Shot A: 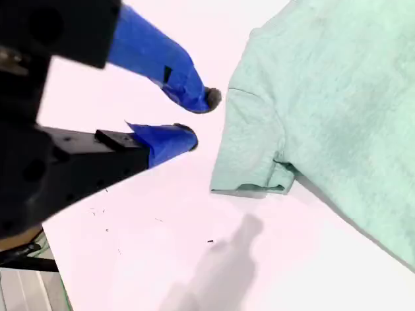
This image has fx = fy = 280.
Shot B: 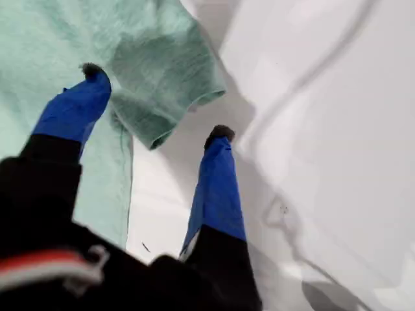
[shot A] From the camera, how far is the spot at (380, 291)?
14.2 cm from the camera.

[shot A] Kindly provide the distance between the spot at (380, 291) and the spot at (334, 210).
Best guess: 4.6 cm.

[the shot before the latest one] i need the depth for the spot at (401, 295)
Around 13.6 cm.

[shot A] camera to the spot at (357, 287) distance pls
Its depth is about 14.8 cm.

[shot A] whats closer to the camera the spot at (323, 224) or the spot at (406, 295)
The spot at (406, 295) is nearer.

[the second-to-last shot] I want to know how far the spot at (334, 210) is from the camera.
Around 16.3 cm.

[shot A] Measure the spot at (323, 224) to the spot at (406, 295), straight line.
My estimate is 4.9 cm.

